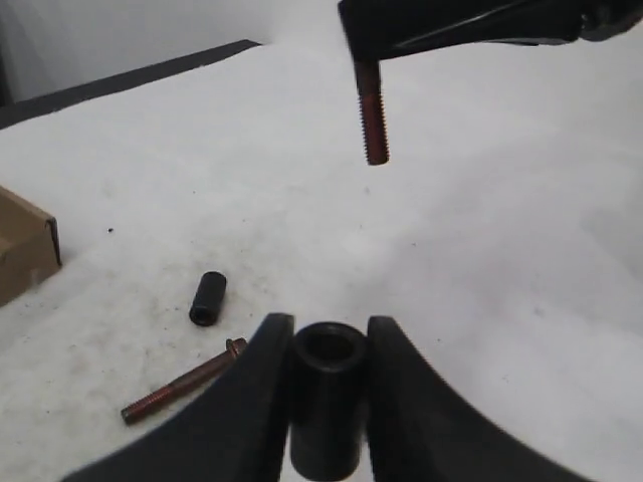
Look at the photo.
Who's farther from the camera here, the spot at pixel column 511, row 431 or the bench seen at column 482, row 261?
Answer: The bench seen at column 482, row 261
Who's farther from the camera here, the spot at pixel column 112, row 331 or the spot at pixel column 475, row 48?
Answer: The spot at pixel column 475, row 48
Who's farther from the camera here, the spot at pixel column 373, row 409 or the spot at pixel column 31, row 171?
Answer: The spot at pixel column 31, row 171
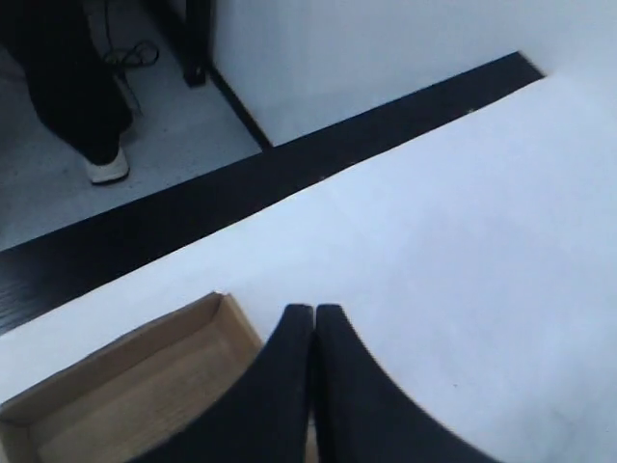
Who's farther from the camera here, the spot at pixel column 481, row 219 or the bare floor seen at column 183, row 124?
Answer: The bare floor seen at column 183, row 124
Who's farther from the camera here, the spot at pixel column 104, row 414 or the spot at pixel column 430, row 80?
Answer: The spot at pixel column 430, row 80
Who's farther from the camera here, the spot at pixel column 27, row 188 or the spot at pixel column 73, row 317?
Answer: The spot at pixel column 27, row 188
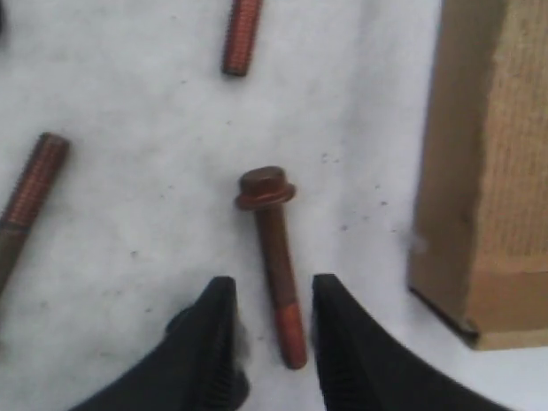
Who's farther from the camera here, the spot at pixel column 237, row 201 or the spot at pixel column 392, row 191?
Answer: The spot at pixel column 392, row 191
